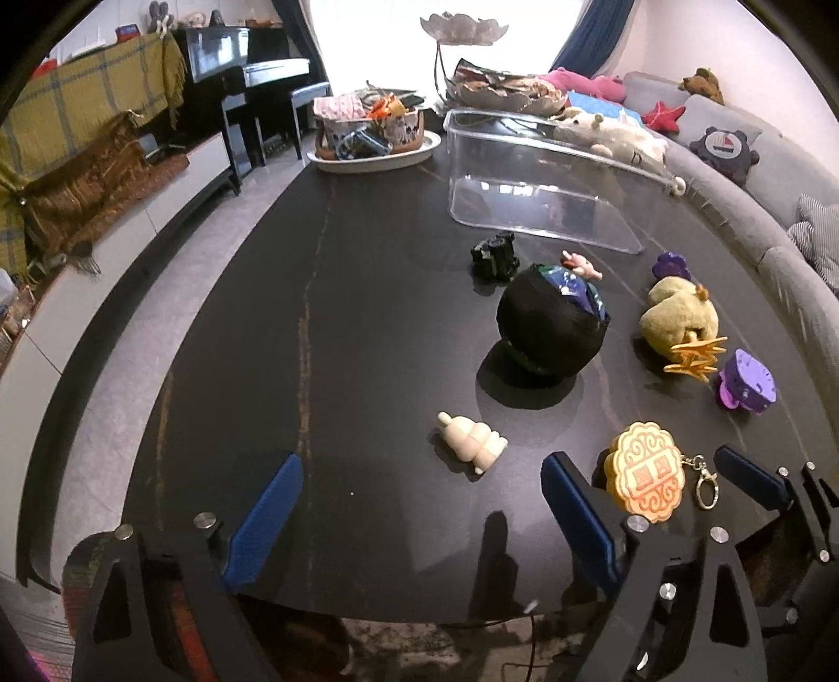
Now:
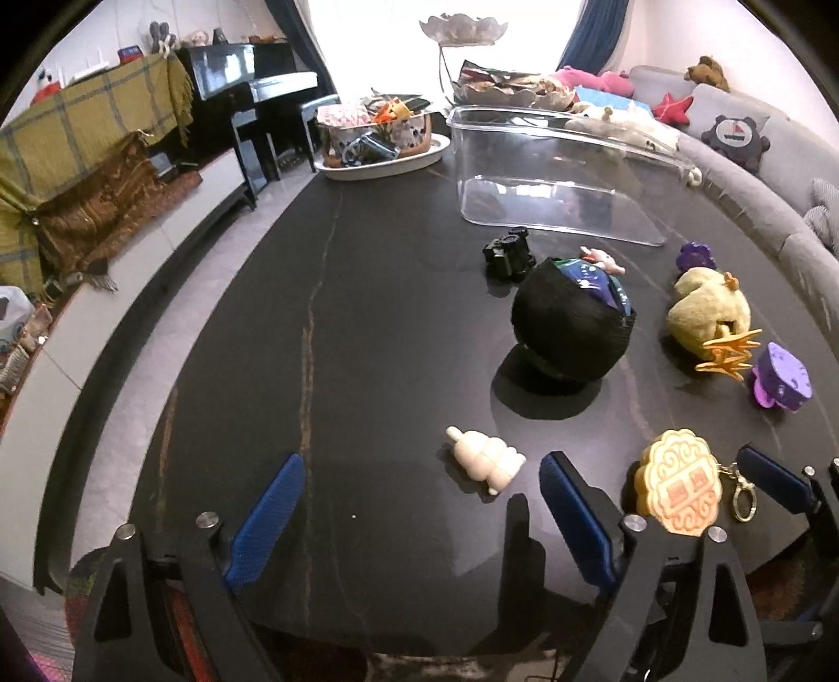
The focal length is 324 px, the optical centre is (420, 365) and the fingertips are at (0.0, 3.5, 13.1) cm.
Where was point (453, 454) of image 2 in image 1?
[443, 437]
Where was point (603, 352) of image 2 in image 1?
[580, 352]
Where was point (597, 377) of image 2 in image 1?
[573, 373]
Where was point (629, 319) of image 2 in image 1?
[603, 323]
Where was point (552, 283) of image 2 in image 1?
[537, 288]
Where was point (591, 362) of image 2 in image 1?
[568, 361]
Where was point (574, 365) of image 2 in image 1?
[552, 362]
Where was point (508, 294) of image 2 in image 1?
[493, 293]
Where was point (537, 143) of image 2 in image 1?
[526, 146]
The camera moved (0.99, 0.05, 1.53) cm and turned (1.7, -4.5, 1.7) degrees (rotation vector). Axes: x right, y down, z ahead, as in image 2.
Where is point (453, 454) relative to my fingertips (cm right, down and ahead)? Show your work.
Match in image 1: (443, 437)
Lens distortion: small
Without the rotation = (443, 437) rotated by (-1.7, 4.5, -1.7) degrees = (471, 447)
Disparity in x = 471 - 453 = 18 px
Pixels from centre = 471 - 420 = 51 px
Depth = (focal length * move right - pixels from centre * move ahead) / disparity = (324 * 0.99 - 51 * 1.53) / 18 = (320.76 - 78.03) / 18 = 242.73 / 18 = 13.5 cm
Right of the camera = (x - centre x) * depth / focal length = (453 - 420) * 13.5 / 324 = 1.4 cm
Down from the camera = (y - centre y) * depth / focal length = (454 - 365) * 13.5 / 324 = 3.7 cm
From the fingertips = (right, down, depth) - fingertips = (1.4, 3.7, 13.5) - (0.0, 3.5, 13.1) = (1.4, 0.2, 0.4) cm
Would the fingertips close on that exact spot? yes
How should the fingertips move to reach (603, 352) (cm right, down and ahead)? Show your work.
Match in image 1: (580, 352)
Lens distortion: too large to triangulate
Depth ~ 12.4 cm
Right of the camera ~ 7.9 cm
Down from the camera ~ -0.5 cm
From the fingertips = (right, down, depth) - fingertips = (7.9, -0.5, 12.4) - (0.0, 3.5, 13.1) = (7.9, -4.0, -0.7) cm
Would the fingertips close on that exact spot? no
